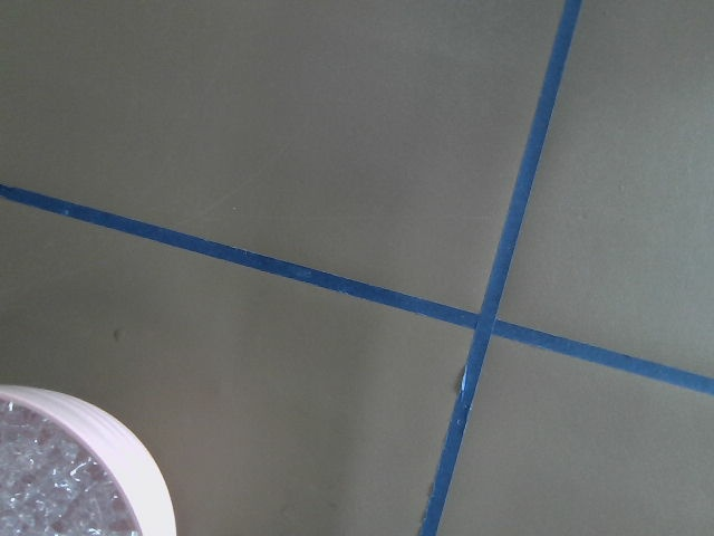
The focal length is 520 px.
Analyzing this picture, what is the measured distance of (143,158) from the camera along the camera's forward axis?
13.68 inches

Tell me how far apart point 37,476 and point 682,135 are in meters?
0.441

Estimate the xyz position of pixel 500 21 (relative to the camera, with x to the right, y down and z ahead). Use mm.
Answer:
(91, -157, 330)

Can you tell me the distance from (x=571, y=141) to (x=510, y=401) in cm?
16.9

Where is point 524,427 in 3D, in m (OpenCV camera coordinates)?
(0.105, 0.101, 0.324)

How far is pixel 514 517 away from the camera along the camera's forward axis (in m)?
0.324

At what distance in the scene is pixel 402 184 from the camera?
0.333 metres

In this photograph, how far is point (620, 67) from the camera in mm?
324

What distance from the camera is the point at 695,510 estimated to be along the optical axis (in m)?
0.316

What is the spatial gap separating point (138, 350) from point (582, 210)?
0.993ft

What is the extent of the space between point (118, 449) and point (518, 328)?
0.787 feet

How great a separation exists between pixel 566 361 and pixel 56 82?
1.269 ft

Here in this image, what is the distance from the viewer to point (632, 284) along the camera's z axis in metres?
0.321

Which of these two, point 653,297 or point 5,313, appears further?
point 5,313

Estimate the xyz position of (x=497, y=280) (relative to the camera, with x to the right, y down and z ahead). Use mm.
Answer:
(88, 9, 328)

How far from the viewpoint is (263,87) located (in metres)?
0.342

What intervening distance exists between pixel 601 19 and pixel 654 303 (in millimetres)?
182

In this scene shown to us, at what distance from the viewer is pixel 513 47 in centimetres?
32.9

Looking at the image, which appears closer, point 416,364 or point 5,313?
point 416,364

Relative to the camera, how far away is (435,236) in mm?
331

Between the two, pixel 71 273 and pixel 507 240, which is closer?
pixel 507 240
